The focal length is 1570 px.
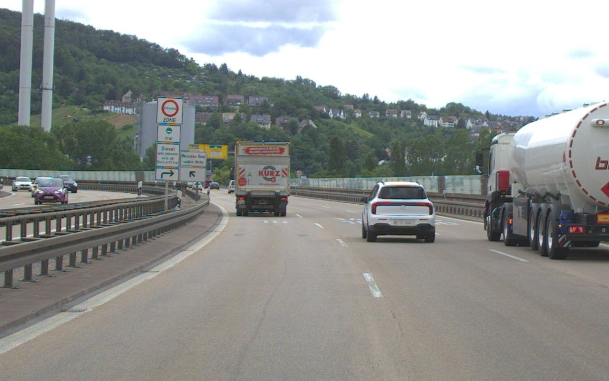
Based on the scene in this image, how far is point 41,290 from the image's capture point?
20894 millimetres

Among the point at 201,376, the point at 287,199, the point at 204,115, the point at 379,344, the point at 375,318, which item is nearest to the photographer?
the point at 201,376

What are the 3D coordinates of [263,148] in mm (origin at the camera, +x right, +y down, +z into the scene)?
(-1924, -1972, 73596)

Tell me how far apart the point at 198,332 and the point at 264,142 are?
57.4m

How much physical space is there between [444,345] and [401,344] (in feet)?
1.39

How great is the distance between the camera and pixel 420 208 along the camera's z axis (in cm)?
4173

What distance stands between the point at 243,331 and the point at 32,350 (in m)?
2.86

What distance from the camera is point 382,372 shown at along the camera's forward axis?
1300 cm

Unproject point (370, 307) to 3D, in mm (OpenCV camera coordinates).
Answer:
(833, 1477, 19988)

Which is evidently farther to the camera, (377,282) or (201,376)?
(377,282)

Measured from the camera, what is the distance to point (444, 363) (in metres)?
13.7

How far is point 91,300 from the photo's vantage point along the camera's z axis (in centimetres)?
2041

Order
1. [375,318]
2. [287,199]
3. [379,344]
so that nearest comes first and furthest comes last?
[379,344] < [375,318] < [287,199]

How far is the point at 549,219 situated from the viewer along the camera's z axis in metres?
36.2

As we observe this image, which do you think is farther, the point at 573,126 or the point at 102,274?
the point at 573,126

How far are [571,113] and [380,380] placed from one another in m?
27.3

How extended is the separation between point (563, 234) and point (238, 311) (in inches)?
650

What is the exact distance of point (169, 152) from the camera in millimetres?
49084

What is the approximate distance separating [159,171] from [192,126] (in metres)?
1.72

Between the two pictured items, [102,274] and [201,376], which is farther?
[102,274]

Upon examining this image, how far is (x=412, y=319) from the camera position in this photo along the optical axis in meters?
18.1

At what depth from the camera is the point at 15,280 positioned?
2191 centimetres

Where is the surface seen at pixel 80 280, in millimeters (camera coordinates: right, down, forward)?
(-3284, 1308, 23102)
